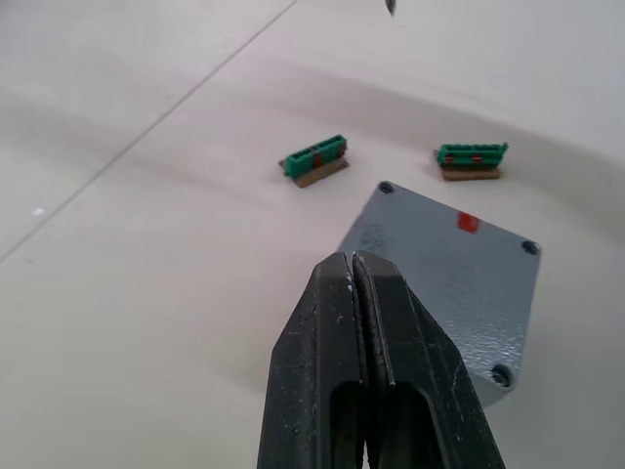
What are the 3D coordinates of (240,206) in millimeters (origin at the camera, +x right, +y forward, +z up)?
(-40, 214, 15)

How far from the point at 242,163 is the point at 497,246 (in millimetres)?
152

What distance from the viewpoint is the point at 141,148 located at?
23.6 centimetres

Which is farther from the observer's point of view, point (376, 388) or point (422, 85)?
point (422, 85)

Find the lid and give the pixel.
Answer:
(445, 256)

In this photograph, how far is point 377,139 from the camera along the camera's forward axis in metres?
0.258

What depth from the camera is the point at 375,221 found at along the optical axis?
0.149 meters

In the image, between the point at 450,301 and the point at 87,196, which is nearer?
the point at 450,301

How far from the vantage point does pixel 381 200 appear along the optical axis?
0.156 meters

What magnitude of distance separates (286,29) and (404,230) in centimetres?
26.2

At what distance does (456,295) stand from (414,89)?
20.7cm

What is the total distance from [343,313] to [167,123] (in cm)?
22.8

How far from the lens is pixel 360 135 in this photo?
26.0 centimetres

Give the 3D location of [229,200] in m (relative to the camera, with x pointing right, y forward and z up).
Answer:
(-0.047, 0.216, 0.018)

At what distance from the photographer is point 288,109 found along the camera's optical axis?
26.9 cm

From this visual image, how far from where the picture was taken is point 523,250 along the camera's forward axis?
146mm

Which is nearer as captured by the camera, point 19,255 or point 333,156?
point 19,255

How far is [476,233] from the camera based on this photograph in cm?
14.9
